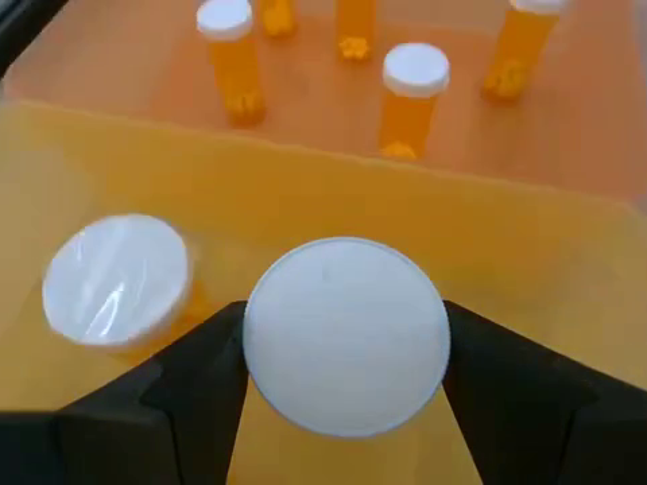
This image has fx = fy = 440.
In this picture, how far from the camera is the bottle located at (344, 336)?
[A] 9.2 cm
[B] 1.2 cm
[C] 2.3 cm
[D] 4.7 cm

A

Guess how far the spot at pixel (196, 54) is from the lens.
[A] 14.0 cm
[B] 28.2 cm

B

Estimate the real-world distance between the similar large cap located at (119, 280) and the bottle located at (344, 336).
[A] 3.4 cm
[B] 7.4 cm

B

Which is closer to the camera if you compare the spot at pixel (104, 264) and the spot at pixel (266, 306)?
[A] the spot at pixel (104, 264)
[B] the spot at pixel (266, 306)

B

